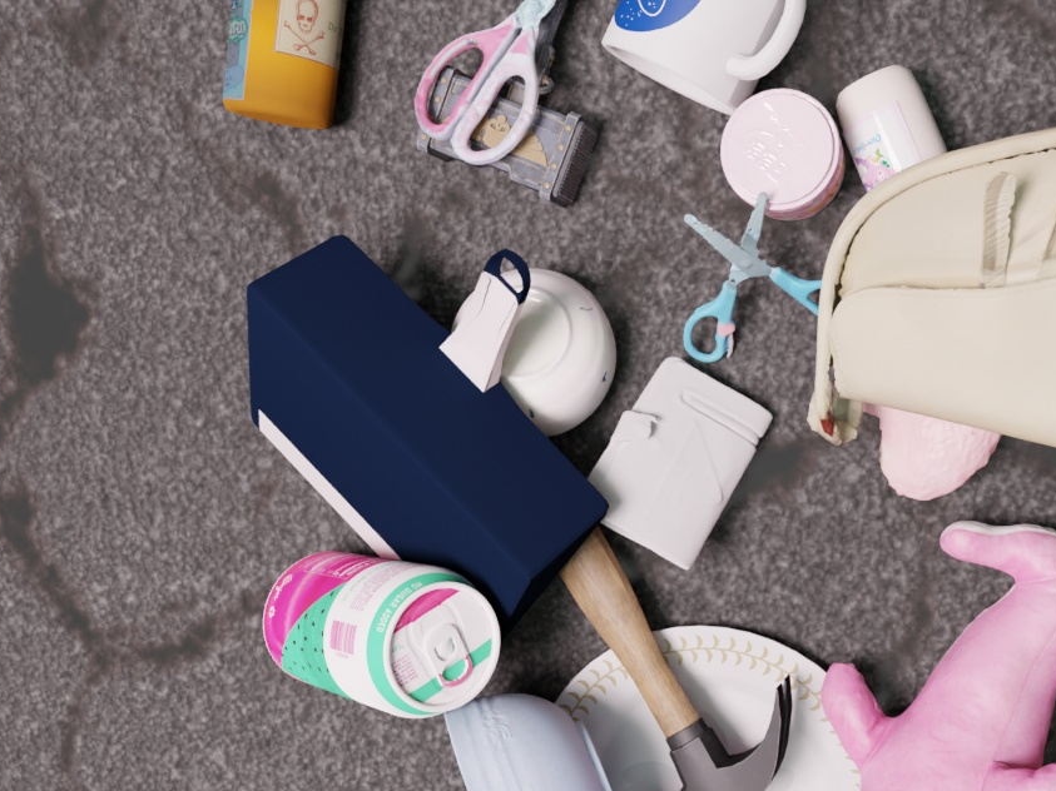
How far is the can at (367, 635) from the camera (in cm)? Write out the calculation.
Endpoints: (262, 616), (499, 656)
Physical size ≈ 14.8 cm
Size in pixels = √((499 - 262)² + (656 - 616)²) = 240 px
Focal length ≈ 1150 px
Depth = focal length × physical size / size in pixels = 1150 × 14.8 / 240 = 70.9 cm
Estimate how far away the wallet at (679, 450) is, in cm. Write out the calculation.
Endpoints: (718, 380), (630, 539)
Physical size ≈ 11.2 cm
Size in pixels = √((718 - 630)² + (539 - 380)²) = 182 px
Depth = focal length × physical size / size in pixels = 1150 × 11.2 / 182 = 70.8 cm
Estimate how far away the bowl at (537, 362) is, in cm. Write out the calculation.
Endpoints: (479, 276), (594, 412)
Physical size ≈ 11.0 cm
Size in pixels = √((594 - 479)² + (412 - 276)²) = 178 px
Depth = focal length × physical size / size in pixels = 1150 × 11.0 / 178 = 71.1 cm
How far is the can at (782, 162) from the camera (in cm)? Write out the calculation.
Endpoints: (783, 88), (783, 220)
Physical size ≈ 7.7 cm
Size in pixels = 220 - 88 = 132 px
Depth = focal length × physical size / size in pixels = 1150 × 7.7 / 132 = 67.1 cm
